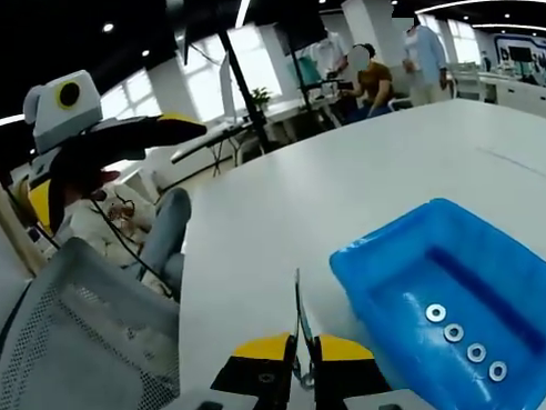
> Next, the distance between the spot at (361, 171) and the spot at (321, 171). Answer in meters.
~0.083 m
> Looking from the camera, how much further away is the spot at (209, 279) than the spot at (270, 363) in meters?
~0.206 m
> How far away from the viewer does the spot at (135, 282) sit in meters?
~0.223 m
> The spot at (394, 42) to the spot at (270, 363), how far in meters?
~4.358 m
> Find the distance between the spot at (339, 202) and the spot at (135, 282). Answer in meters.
~0.286 m
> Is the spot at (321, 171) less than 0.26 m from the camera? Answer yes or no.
no
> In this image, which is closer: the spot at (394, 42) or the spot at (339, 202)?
the spot at (339, 202)
